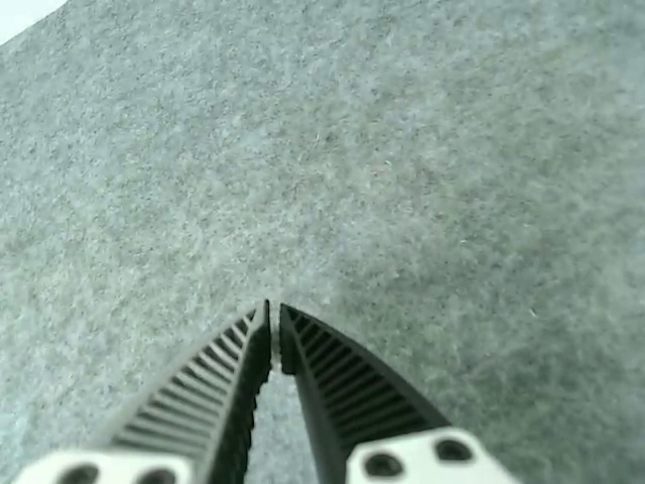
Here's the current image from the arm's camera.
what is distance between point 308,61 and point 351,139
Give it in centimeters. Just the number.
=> 5.6
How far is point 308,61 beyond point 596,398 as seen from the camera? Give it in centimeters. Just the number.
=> 9.1
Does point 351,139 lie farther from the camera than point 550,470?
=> yes
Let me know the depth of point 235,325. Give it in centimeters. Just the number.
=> 11.6
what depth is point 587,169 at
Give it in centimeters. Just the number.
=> 16.5
